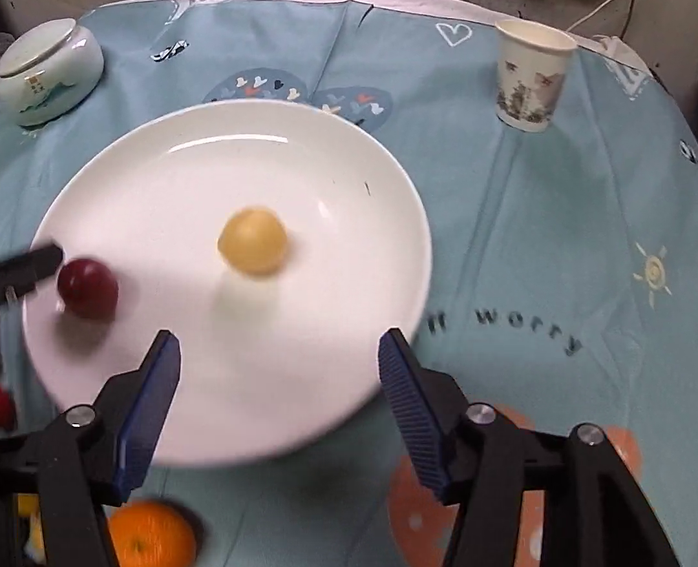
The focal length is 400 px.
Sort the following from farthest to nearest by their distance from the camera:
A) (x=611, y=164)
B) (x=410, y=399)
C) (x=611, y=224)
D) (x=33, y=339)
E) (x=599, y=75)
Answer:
(x=599, y=75) > (x=611, y=164) > (x=611, y=224) > (x=33, y=339) > (x=410, y=399)

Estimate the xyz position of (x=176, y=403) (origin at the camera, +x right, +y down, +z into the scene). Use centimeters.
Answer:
(-8.8, 6.6, 18.9)

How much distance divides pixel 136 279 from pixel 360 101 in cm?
22.7

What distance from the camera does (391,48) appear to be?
347mm

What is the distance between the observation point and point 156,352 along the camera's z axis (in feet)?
0.323

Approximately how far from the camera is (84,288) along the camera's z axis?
0.185 m

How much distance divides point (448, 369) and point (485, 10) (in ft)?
1.428

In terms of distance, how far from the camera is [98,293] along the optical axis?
19.0 centimetres

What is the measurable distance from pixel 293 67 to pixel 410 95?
116 mm

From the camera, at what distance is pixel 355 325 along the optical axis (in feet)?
0.696

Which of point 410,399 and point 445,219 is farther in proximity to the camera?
point 445,219

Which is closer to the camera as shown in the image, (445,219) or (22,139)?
(445,219)

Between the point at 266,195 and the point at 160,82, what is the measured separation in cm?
19.8

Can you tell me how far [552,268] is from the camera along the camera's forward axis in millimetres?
237

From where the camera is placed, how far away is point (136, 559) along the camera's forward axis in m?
0.128

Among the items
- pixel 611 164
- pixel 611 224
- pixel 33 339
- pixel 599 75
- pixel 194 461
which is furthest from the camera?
pixel 599 75

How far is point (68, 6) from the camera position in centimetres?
79.8

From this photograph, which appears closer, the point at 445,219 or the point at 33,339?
the point at 33,339

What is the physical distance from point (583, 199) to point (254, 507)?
296 mm

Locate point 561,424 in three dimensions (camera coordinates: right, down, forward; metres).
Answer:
(0.122, 0.081, 0.191)

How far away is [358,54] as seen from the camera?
34.0 centimetres

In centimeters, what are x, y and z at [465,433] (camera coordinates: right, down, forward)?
(2.7, 3.4, 8.3)

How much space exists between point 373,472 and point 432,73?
0.327 meters
